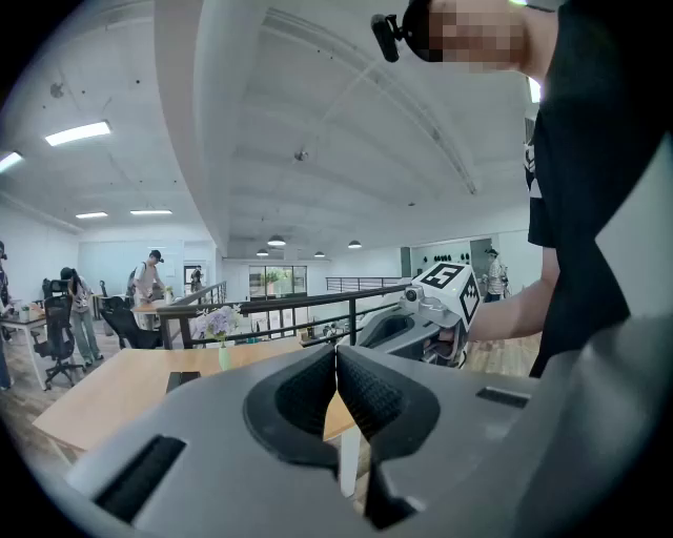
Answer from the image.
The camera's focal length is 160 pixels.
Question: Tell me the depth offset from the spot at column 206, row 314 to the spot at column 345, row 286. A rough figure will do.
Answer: The spot at column 345, row 286 is farther by 6.3 meters.

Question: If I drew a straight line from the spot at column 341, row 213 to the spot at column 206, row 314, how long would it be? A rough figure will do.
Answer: Straight line: 5.2 meters.

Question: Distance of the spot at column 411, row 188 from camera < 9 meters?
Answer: Yes

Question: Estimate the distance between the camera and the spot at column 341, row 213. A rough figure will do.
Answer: Somewhere near 5.3 meters.

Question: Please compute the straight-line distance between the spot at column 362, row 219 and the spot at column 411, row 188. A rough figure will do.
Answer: The distance is about 2.2 meters.

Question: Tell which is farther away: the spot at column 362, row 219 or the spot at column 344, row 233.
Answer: The spot at column 344, row 233.

